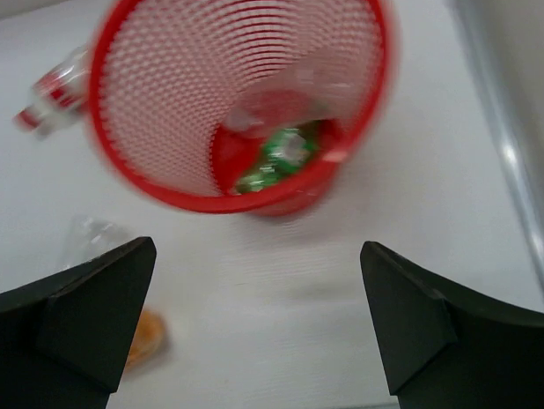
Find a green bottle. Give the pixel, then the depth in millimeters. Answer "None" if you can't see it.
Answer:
column 275, row 162, 428 mm
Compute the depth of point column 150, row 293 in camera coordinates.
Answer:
~468 mm
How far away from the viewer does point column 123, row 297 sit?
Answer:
~119 mm
